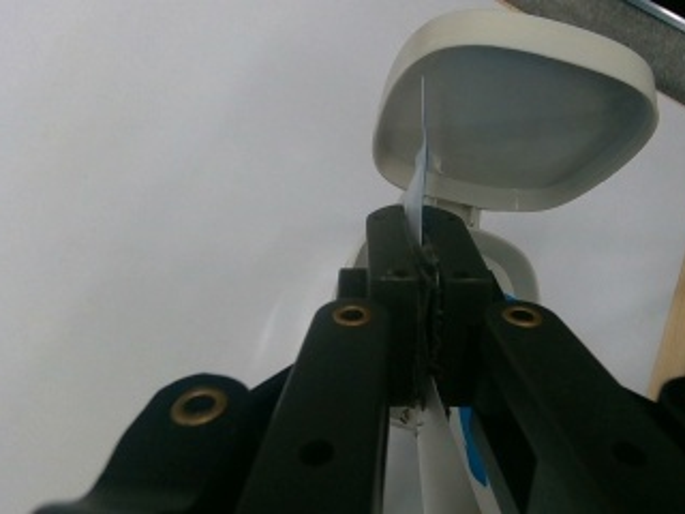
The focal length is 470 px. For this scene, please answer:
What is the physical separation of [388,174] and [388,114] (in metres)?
0.03

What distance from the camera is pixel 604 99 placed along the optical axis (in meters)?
0.12

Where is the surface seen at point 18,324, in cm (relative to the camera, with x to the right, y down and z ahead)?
(-16.3, 3.4, 24.6)

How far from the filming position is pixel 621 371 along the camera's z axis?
0.27m

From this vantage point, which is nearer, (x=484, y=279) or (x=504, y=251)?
(x=484, y=279)

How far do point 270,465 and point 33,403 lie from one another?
0.781ft

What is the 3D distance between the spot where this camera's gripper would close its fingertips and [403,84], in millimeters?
50

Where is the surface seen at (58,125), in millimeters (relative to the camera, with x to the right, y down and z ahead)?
(-162, -76, 279)

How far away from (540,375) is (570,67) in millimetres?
83

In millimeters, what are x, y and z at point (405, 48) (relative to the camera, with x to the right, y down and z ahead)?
(16, -54, 118)

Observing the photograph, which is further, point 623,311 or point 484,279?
point 623,311

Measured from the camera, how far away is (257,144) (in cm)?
28.9

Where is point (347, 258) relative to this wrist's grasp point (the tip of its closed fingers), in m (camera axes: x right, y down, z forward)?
(-0.015, -0.001, 0.164)

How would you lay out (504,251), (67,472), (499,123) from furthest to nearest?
(67,472) > (504,251) > (499,123)

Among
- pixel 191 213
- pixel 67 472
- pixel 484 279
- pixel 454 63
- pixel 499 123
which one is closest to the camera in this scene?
pixel 484 279

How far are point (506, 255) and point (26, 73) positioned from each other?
0.959 feet

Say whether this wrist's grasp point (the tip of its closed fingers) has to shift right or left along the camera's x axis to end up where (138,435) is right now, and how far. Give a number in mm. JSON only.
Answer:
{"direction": "left", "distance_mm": 44}

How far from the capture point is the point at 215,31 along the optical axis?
30.9cm

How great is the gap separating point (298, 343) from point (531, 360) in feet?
0.66

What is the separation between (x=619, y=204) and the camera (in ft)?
1.00

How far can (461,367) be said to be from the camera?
88 millimetres

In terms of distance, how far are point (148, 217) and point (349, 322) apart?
0.729 ft

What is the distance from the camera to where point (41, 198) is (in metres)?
0.27

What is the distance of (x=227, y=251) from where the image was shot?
10.55 inches

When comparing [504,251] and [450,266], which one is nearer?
[450,266]

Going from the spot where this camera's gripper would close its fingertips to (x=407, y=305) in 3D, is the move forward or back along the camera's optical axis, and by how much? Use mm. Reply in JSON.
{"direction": "back", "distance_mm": 23}

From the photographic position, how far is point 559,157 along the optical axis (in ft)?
0.47
